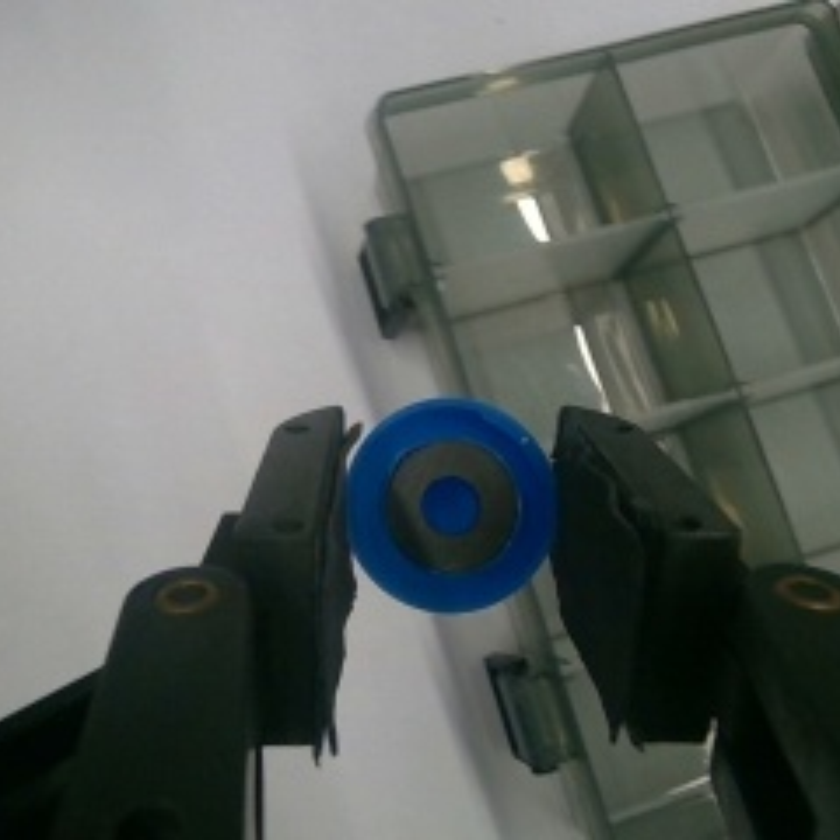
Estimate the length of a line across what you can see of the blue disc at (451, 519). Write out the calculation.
Actual size ≈ 2.4 cm
Endpoints: (451, 400), (451, 610)
Apparent size = 610 − 400 = 210 px
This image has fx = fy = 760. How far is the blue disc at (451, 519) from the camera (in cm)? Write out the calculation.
Distance = focal length × actual size / apparent size = 760 × 2.4 / 210 = 8.7 cm
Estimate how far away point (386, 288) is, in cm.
19.8
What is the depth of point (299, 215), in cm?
23.0
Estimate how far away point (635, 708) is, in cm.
7.3
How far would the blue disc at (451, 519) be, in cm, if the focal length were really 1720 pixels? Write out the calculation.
Distance = focal length × actual size / apparent size = 1720 × 2.4 / 210 = 19.7 cm
